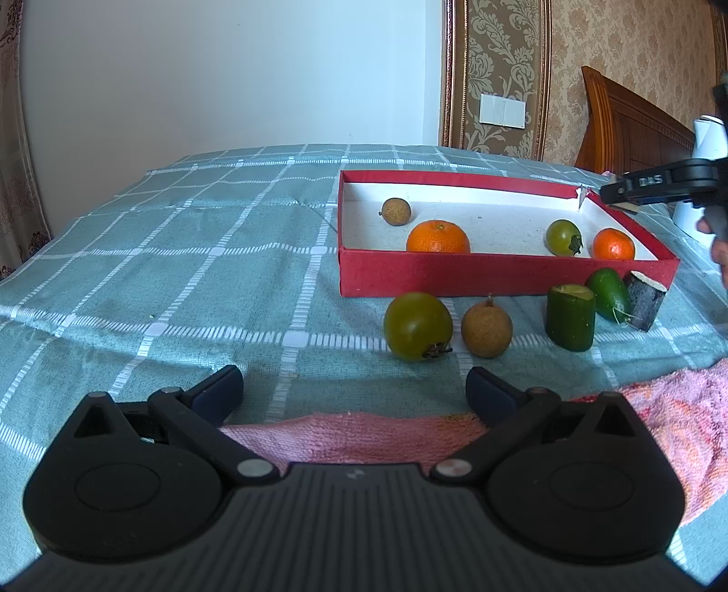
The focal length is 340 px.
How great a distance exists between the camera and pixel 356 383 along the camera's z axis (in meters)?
0.16

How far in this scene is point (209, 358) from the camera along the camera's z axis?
167 millimetres

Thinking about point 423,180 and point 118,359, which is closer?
point 118,359

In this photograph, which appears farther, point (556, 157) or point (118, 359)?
point (556, 157)

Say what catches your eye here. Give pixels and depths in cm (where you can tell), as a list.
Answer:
- red box (455, 276): 20.4 cm
- green tomato (563, 237): 25.2 cm
- pink towel (674, 410)
- green checked cloth (205, 255): 26.4 cm
- longan (396, 212): 29.2 cm

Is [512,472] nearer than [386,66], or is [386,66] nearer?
[512,472]

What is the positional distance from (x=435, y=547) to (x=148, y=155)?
1020mm

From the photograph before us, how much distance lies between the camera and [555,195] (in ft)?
1.19

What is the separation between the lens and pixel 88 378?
0.470 feet

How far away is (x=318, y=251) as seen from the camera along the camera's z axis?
26.9 cm

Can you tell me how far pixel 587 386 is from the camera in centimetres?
14.5

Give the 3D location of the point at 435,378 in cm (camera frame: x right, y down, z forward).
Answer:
(4.0, 4.5, 16.0)

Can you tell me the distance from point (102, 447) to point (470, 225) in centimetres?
32.2

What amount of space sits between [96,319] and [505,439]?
9.77 inches

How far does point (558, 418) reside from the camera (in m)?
0.08

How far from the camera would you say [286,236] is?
29.2 cm

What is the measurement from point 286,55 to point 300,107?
0.16 m

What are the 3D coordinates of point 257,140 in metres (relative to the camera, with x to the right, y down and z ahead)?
(-0.261, -0.400, 0.832)
